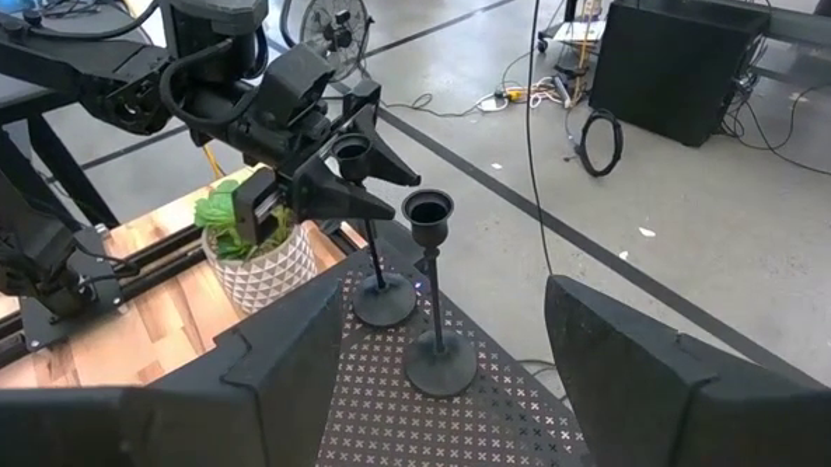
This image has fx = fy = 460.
1. Distance, please: fingertips to the black candle stick holder at (442,356).
roughly 33.3 centimetres
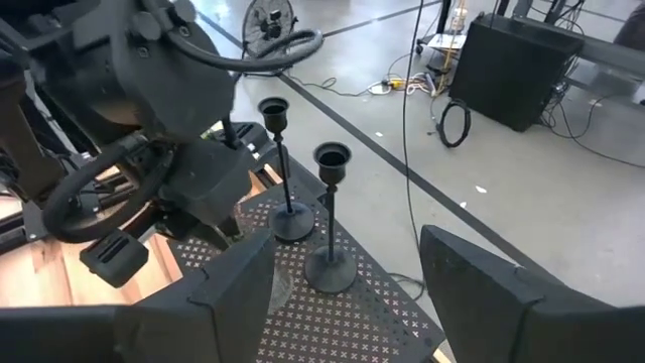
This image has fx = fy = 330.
2. Distance, please: fingertips to the black candle stick holder at (330,263).
roughly 32.3 centimetres
